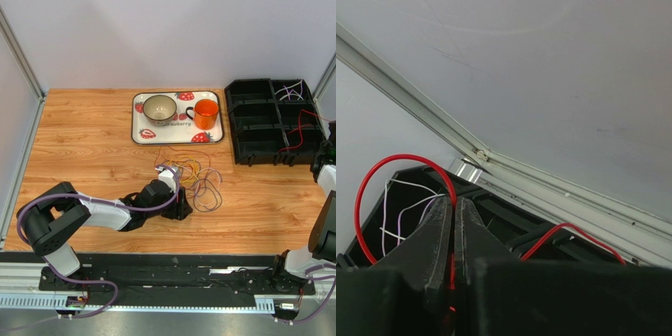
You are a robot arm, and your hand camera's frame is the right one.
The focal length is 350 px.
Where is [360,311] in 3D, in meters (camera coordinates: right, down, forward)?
(-0.013, 0.013, 0.030)

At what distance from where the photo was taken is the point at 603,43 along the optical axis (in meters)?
0.174

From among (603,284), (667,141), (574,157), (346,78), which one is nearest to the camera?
(603,284)

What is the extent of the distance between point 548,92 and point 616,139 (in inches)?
2.33

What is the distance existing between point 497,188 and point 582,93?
0.997ft

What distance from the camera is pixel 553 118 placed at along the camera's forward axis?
0.291 meters

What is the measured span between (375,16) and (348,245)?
0.338 metres

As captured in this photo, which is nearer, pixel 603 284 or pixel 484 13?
pixel 603 284

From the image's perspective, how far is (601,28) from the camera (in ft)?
0.543

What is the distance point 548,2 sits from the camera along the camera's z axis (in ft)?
0.543

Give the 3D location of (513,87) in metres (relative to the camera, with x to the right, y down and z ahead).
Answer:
(0.007, -0.063, 0.276)

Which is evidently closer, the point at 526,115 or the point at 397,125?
the point at 526,115

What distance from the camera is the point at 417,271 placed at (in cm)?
7.5

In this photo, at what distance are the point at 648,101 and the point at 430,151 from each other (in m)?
0.395

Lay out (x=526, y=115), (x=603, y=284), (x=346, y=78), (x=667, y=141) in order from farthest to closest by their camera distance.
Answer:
(x=346, y=78), (x=526, y=115), (x=667, y=141), (x=603, y=284)

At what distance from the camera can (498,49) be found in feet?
0.755

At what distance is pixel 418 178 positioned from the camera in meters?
0.507

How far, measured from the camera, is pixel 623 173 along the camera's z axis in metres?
0.321

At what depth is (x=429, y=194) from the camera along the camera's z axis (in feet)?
1.667

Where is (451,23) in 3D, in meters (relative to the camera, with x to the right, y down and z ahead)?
(-0.035, -0.096, 0.232)

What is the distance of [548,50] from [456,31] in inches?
2.86

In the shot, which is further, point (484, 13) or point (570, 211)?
point (570, 211)

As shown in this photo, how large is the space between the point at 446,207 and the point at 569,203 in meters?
0.332
